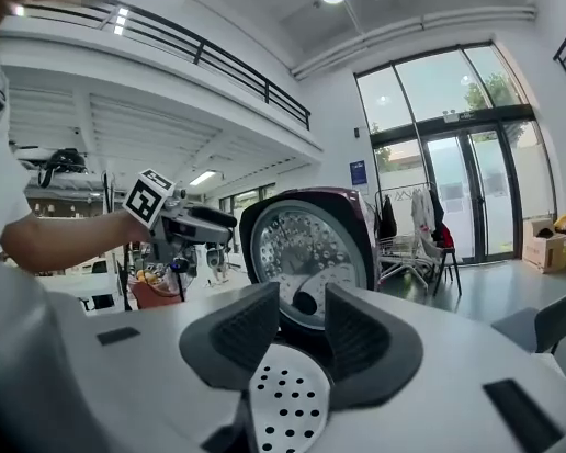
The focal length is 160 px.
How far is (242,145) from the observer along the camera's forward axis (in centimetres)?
287.4

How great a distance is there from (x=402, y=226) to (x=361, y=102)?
2673 millimetres

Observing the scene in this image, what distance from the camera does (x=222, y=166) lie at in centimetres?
384.5

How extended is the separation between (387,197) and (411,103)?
2070 millimetres

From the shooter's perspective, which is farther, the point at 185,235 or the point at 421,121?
the point at 421,121

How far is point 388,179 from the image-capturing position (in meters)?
2.68

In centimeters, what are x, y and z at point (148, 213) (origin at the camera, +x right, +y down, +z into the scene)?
(-22.1, -1.5, 23.9)

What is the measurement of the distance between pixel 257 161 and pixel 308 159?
134.8 cm

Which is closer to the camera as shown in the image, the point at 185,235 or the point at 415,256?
the point at 185,235

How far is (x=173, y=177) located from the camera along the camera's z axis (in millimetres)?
4044

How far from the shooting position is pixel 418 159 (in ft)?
7.48

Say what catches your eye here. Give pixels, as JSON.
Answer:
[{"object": "tray", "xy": [286, 407]}]

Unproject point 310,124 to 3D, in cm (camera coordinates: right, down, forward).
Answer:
(61.8, -238.5, 340.9)

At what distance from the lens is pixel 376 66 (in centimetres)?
241.3

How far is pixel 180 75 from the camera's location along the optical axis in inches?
44.68

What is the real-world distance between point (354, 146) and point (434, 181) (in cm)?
166.0

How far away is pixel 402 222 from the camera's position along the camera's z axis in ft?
8.33
